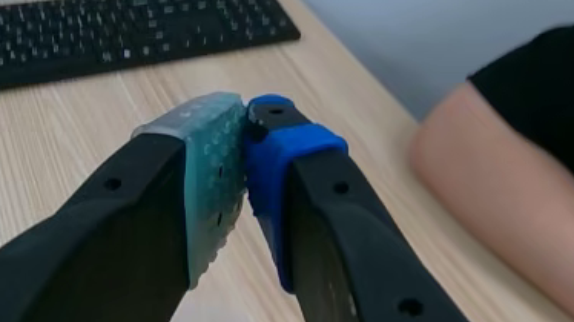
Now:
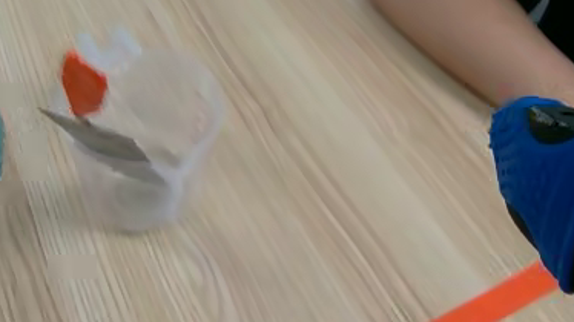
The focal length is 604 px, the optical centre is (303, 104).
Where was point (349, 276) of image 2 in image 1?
out of view
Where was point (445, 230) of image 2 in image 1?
out of view
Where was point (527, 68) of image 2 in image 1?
out of view
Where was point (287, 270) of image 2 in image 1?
out of view
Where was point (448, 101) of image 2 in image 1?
[510, 299]
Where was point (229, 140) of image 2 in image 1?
out of view
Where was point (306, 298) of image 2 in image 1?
out of view
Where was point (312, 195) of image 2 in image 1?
out of view
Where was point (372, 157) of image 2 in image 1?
out of view
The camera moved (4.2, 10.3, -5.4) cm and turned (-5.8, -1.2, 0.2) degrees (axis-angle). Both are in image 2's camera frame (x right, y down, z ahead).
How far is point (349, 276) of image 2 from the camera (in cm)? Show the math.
Match in image 1: out of view, so can't triangulate
Estimated depth ≈ 38.4 cm
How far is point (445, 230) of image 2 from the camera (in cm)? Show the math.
Match in image 1: out of view, so can't triangulate
Estimated depth ≈ 42.1 cm
